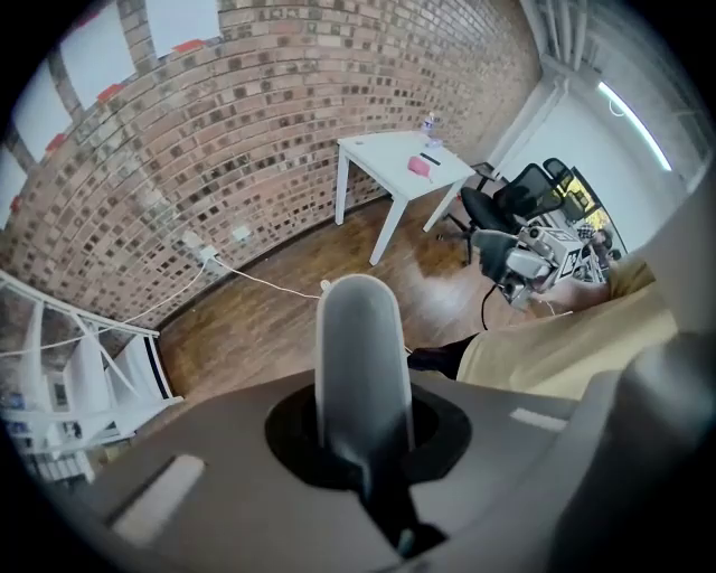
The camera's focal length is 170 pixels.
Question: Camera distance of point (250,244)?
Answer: 1.046 m

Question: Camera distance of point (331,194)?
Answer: 1.200 m

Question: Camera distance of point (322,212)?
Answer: 1.301 m

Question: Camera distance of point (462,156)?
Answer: 1.960 m

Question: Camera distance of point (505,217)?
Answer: 1.280 m

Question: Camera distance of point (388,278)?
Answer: 1.387 m

